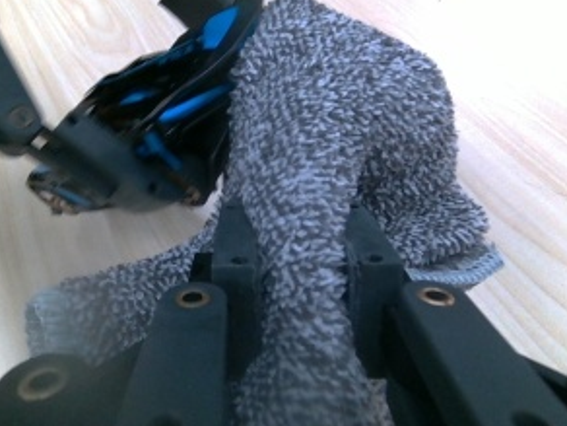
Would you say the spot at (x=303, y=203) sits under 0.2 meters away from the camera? Yes
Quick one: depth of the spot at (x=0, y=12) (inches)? 13.1 inches or so.
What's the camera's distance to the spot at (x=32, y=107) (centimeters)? I'd estimate 9.7 centimeters.
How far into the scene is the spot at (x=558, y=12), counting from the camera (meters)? The depth is 0.299 meters.
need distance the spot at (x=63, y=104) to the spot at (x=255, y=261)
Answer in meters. Approximately 0.261 meters.
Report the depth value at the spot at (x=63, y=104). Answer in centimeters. Roughly 27.6 centimeters.
